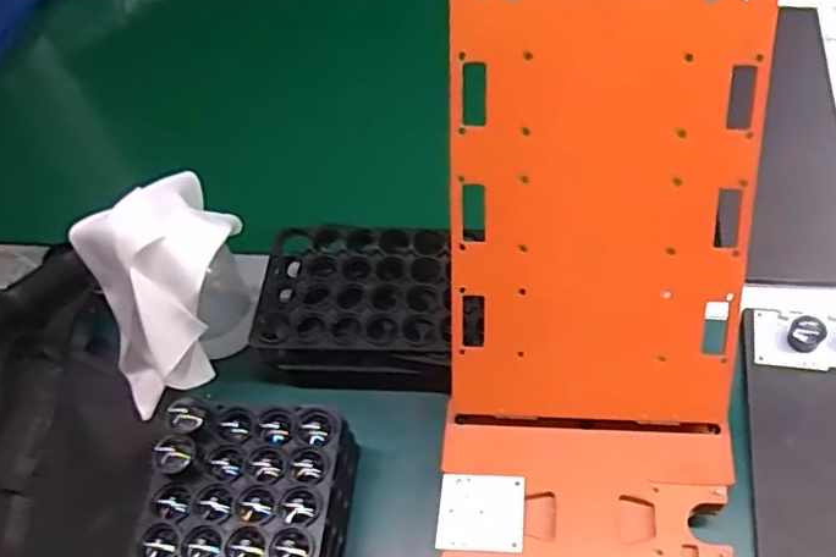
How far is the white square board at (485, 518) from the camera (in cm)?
38.7
